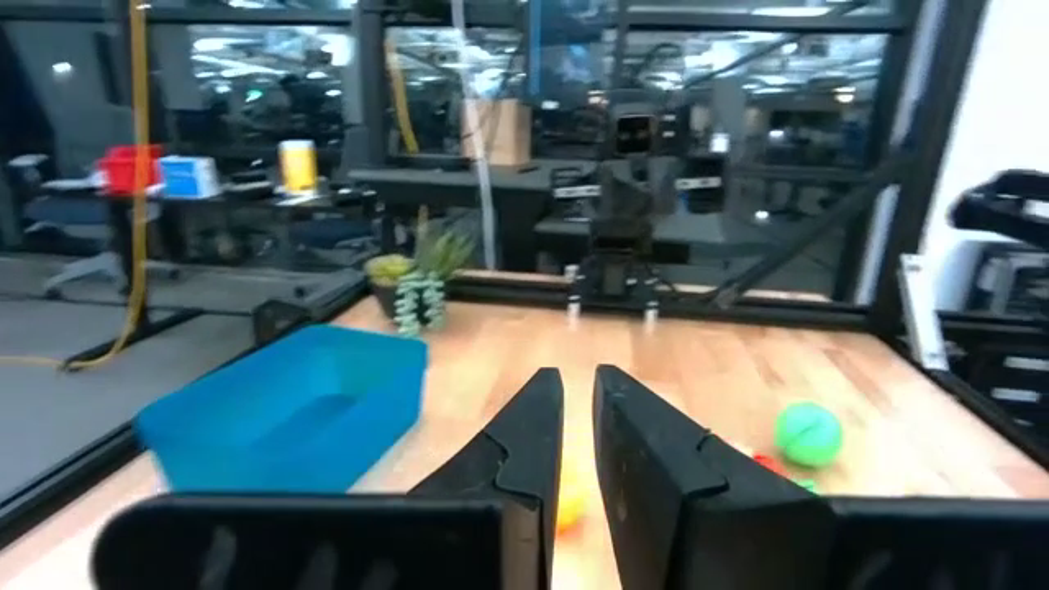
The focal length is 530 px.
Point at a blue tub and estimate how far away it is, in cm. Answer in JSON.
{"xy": [289, 420], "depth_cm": 45.5}
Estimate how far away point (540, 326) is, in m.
0.694
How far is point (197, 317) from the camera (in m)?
3.009
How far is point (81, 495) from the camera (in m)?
0.361
